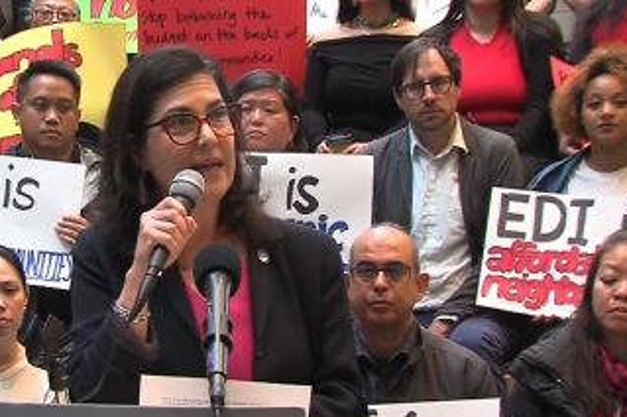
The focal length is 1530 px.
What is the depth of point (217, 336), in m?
2.361
